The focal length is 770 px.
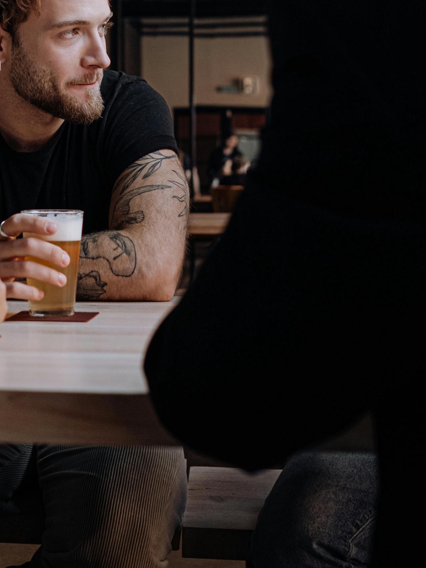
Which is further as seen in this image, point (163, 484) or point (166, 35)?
point (166, 35)

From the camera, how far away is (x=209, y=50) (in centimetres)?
1027

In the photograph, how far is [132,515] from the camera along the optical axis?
3.59 ft

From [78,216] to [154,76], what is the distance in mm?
8964

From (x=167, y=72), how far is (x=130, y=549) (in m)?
9.10

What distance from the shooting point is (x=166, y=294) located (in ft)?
4.37

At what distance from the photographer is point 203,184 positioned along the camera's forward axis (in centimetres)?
905

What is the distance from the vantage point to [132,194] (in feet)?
4.89

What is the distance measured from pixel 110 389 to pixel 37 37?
123cm

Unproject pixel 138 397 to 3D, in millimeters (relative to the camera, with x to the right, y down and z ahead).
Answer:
(-63, 97, 651)

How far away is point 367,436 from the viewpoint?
70cm

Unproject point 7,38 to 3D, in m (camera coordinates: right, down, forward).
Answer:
(-0.47, -0.56, 1.74)

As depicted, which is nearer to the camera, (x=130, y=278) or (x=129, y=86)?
(x=130, y=278)

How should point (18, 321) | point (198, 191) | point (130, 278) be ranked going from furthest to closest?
point (198, 191) > point (130, 278) > point (18, 321)

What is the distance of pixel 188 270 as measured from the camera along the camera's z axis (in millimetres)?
5889

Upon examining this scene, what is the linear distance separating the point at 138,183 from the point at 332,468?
0.70m

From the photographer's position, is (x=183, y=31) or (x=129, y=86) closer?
(x=129, y=86)

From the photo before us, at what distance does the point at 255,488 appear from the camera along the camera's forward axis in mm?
1261

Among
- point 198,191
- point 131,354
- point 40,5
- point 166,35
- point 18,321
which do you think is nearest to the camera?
point 131,354

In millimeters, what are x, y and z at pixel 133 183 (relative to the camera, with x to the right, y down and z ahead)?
(-156, -198, 1511)

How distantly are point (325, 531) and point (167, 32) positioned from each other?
8991 mm

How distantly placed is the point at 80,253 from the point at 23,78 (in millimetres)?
551

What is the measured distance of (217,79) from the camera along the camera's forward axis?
10620 mm
